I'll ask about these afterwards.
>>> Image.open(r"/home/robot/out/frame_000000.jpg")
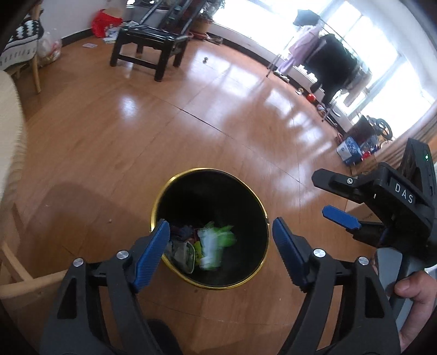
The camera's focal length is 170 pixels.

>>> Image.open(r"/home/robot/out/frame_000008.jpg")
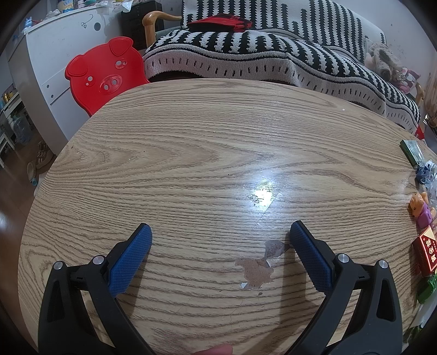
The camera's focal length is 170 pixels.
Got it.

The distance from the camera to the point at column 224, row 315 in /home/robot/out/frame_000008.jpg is 3 inches.
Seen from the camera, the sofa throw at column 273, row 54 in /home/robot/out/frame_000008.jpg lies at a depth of 19 inches.
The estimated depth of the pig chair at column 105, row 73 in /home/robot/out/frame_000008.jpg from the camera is 18 inches.
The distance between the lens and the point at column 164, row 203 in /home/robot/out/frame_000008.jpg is 5 inches.
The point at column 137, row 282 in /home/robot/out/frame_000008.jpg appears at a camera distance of 4 inches.
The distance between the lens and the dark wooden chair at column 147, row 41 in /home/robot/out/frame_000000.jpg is 27 inches.
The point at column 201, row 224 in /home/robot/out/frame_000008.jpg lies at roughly 5 inches from the camera.
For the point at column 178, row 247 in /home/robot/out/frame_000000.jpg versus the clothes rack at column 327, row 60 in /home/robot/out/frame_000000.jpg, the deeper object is the clothes rack at column 327, row 60 in /home/robot/out/frame_000000.jpg.
